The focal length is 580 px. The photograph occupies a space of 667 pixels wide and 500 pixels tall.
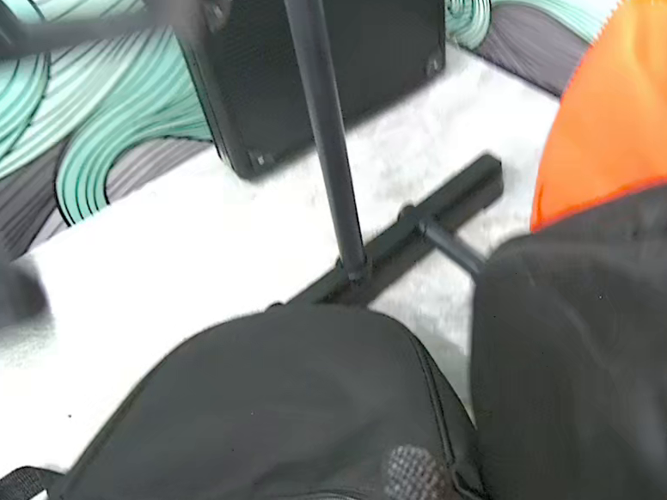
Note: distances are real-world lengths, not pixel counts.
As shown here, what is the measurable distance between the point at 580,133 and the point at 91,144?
0.57 metres

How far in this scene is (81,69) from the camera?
64.5 centimetres

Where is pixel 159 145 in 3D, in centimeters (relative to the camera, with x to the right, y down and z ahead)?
(-19.9, -11.8, 73.8)

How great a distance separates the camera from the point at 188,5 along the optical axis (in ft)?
0.54

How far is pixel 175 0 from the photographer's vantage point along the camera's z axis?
0.535ft

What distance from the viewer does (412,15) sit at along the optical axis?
2.195ft

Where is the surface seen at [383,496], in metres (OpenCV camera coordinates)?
(0.009, 0.038, 0.097)

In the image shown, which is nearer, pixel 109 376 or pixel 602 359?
pixel 602 359

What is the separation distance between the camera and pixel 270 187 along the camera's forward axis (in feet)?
2.18

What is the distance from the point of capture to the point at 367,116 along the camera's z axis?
723mm

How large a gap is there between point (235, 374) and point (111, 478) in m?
0.09

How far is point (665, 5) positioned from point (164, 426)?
36.0cm

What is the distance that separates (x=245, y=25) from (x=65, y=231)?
282 millimetres

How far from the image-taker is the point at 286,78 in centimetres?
62.0

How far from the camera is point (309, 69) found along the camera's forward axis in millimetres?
388

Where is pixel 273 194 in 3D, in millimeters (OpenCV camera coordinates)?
(-58, -58, 657)

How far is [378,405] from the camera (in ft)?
1.23

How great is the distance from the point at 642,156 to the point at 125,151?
2.001 ft

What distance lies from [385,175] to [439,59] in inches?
7.46
